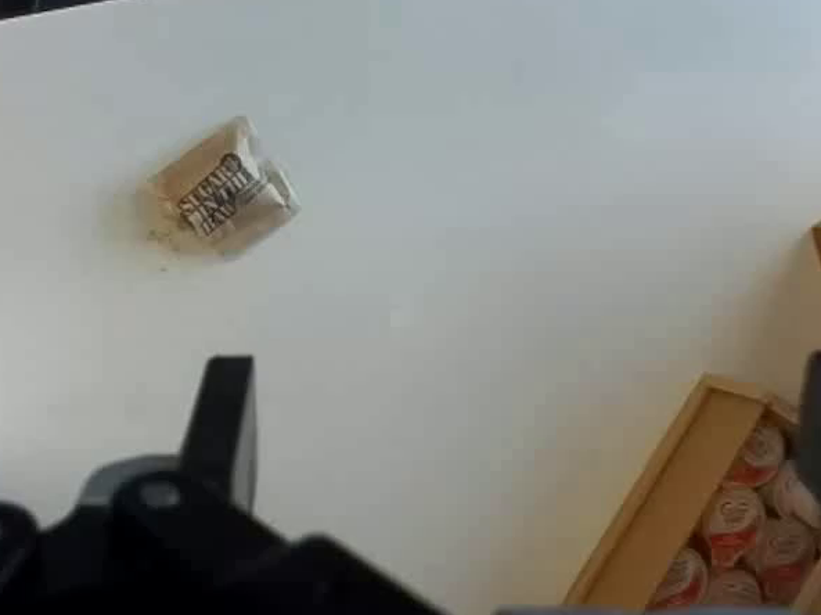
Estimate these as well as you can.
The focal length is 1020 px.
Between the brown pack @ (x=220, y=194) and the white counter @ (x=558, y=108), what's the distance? approx. 6.7 inches
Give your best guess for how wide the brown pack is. approx. 2.4 inches
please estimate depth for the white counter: approx. 19.4 inches
